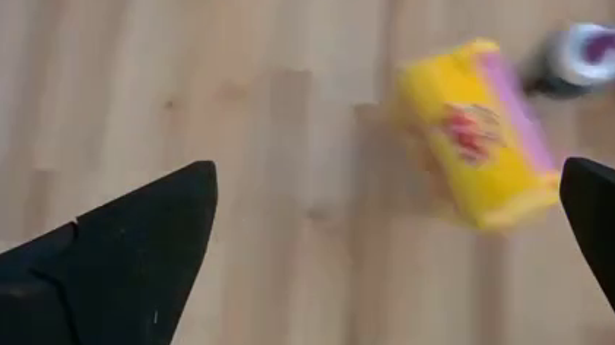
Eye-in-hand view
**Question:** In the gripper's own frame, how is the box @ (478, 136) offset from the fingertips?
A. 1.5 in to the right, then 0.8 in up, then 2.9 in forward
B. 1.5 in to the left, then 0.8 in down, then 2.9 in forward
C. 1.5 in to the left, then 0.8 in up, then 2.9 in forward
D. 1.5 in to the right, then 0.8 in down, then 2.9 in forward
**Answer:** D

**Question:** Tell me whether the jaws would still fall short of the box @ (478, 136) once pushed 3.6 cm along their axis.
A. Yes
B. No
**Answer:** A

